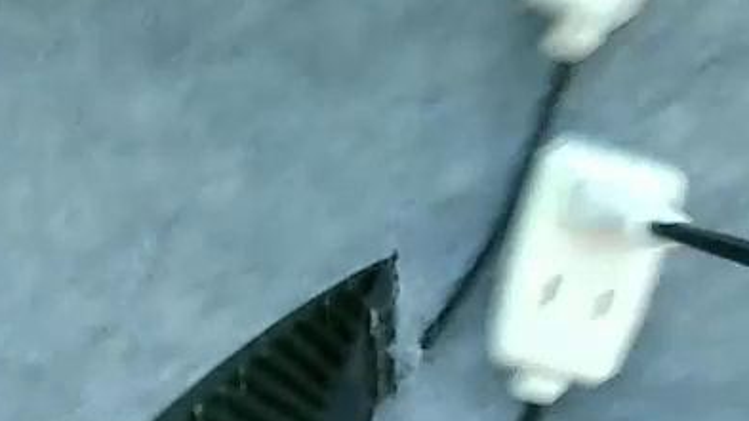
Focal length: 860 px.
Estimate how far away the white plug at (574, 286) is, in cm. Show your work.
Actual span ≈ 6.6 cm
Opposite edges: (536, 403), (619, 154)
Span in the image = √((619 - 536)² + (403 - 154)²) = 262 px
Depth = focal length · actual span / span in the image = 860 · 6.6 / 262 = 21.7 cm
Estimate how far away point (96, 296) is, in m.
0.269
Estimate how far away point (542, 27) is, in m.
0.209
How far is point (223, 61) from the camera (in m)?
0.240
